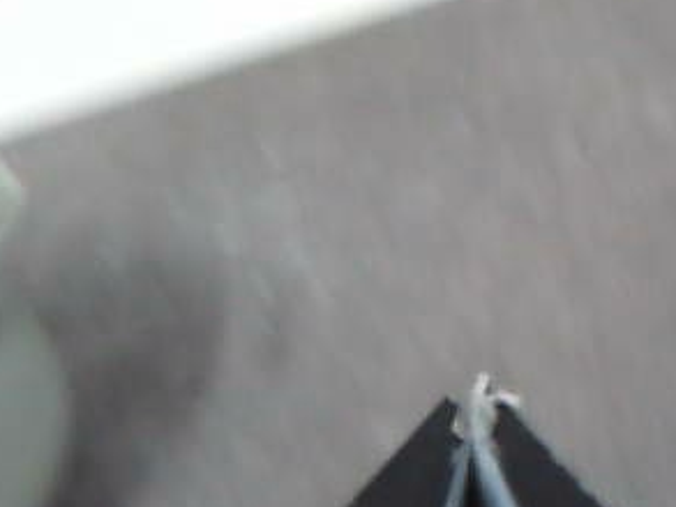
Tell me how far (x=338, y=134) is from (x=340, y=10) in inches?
7.40

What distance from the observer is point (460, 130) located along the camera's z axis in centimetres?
54.7

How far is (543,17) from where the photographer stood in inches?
25.18

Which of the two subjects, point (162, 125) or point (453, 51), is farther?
point (162, 125)

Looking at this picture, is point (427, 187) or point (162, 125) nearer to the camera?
point (427, 187)

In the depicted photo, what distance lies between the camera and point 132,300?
519 millimetres

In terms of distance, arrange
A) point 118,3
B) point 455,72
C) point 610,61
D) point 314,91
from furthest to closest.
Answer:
1. point 118,3
2. point 314,91
3. point 455,72
4. point 610,61

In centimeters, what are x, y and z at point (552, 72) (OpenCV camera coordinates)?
(11.9, -10.1, 56.8)

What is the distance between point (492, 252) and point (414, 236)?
48 mm

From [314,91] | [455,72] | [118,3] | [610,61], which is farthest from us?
[118,3]

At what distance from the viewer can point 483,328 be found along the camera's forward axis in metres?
0.398

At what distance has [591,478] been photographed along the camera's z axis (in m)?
0.316

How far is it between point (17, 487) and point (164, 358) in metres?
0.110

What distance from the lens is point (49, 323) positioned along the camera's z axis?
1.736 feet

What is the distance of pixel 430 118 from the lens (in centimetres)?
57.1

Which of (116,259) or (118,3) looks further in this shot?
(118,3)

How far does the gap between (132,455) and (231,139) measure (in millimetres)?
276

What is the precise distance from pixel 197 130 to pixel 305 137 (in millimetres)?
97

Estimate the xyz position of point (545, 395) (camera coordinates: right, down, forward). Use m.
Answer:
(0.071, 0.049, 0.354)

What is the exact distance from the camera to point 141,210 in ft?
1.979

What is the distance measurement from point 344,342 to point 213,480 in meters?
0.076

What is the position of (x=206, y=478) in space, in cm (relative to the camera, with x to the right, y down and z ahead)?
(-4.6, 8.1, 38.8)

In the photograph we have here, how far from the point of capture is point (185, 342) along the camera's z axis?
1.539ft
